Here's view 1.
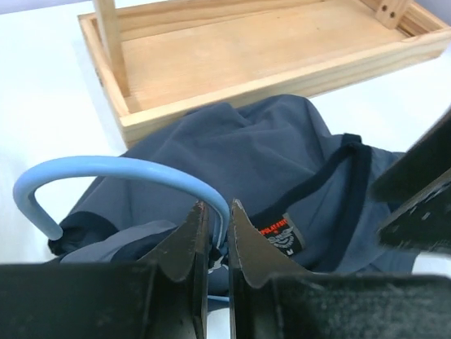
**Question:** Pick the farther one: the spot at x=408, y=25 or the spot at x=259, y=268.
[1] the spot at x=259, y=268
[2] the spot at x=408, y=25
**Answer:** 2

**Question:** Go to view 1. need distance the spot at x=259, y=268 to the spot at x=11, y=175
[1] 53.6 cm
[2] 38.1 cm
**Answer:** 2

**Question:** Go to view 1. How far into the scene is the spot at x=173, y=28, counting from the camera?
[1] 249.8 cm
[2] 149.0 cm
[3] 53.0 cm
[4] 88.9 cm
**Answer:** 3

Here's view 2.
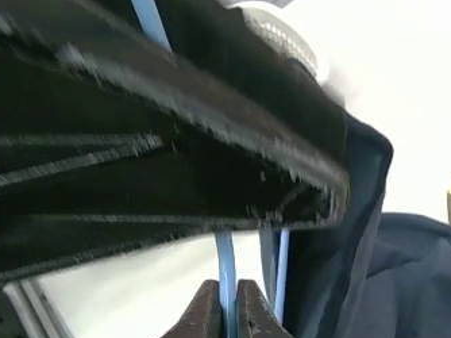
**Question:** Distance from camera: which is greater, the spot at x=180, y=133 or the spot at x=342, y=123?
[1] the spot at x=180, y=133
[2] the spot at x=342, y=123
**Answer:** 2

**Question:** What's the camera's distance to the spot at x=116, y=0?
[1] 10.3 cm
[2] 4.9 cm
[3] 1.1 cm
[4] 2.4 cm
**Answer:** 1

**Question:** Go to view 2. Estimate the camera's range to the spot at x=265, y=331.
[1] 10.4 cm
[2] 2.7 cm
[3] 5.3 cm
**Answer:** 1

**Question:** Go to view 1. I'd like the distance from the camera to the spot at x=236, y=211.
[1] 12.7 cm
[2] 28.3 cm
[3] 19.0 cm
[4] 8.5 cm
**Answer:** 1

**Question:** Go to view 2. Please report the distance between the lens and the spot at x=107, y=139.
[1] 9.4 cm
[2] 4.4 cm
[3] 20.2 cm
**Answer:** 1

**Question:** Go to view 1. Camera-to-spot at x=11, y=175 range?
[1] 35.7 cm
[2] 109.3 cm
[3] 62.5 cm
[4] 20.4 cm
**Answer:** 1

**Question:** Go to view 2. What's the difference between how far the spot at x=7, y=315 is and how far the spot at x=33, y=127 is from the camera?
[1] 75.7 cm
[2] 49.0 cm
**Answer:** 2

